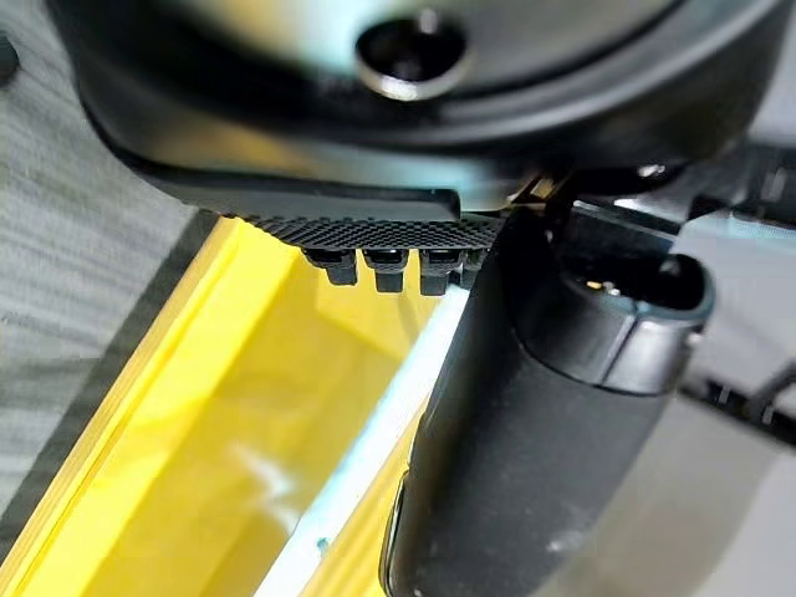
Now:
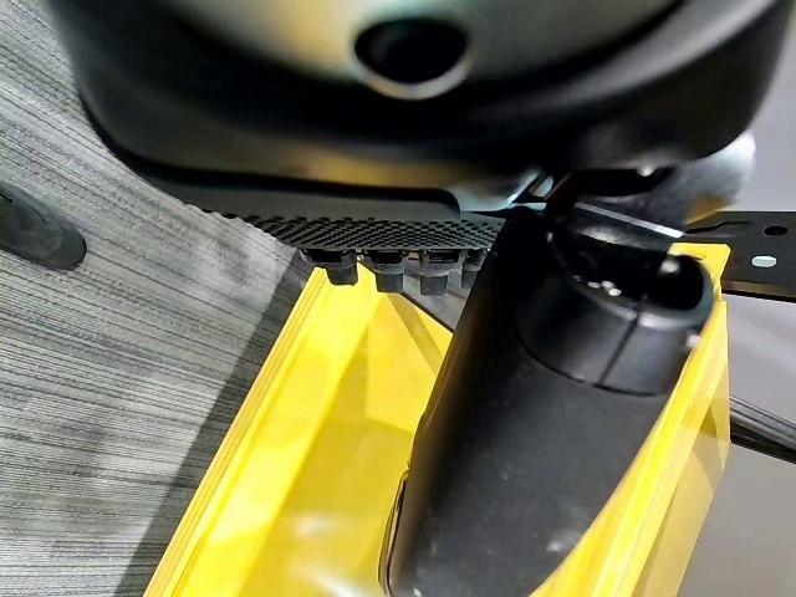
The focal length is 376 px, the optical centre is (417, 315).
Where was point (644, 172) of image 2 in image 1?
on the gripper
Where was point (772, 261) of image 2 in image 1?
hidden
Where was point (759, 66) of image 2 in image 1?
on the gripper
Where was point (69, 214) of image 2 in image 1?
out of view
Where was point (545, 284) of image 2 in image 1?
on the gripper
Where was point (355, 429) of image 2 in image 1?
[298, 302]
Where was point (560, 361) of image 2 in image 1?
on the gripper
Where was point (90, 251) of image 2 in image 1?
[18, 67]
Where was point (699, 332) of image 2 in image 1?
on the gripper
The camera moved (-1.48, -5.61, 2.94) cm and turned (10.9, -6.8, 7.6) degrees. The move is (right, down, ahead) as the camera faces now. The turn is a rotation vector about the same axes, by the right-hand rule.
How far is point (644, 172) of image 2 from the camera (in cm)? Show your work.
Same point in image 1: it moves with the camera, so can't triangulate
Depth by eye ~ 6.4 cm
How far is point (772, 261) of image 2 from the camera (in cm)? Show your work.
Same point in image 1: hidden, so can't triangulate
Depth by eye ~ 22.1 cm
